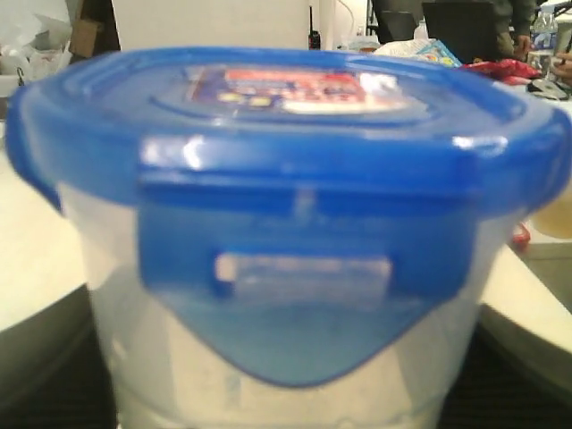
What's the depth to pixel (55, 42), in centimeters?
Roughly 323.9 centimeters.
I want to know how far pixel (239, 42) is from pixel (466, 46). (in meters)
Roughly 0.968 meters.
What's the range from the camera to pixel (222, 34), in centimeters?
Roughly 200.6 centimeters.
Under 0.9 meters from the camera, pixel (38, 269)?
Yes.
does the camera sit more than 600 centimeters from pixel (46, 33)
No.
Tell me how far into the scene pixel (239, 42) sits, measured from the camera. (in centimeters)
Roughly 199.7 centimeters.
